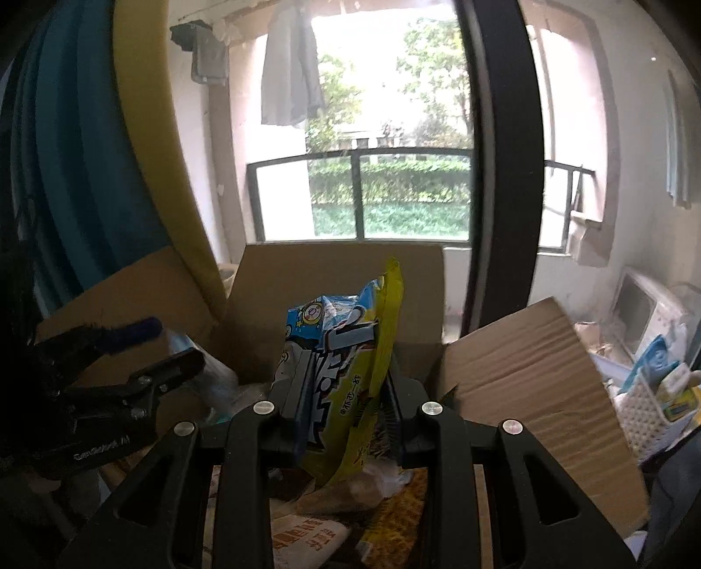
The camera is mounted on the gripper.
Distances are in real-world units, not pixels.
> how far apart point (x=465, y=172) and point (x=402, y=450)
1751 millimetres.
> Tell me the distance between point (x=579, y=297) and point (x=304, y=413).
2239 millimetres.
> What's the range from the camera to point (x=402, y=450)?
65 millimetres.
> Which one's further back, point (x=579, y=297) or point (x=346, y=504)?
Point (x=579, y=297).
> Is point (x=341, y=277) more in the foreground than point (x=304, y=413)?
No.
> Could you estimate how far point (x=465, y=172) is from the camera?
1464 millimetres.
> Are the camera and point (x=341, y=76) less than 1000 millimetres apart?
No.
